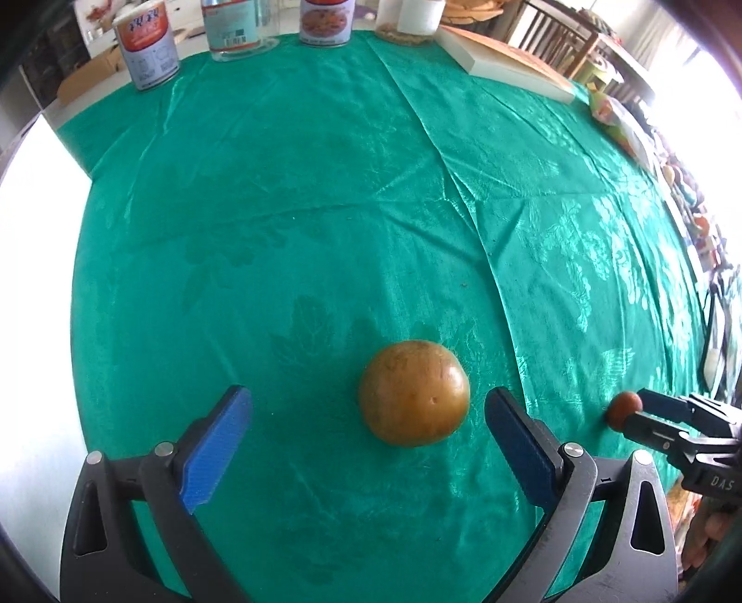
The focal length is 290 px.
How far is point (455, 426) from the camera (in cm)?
10.7
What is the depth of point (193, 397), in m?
0.124
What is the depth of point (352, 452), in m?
0.128
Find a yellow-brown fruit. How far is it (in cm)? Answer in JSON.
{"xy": [414, 393], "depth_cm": 10.0}
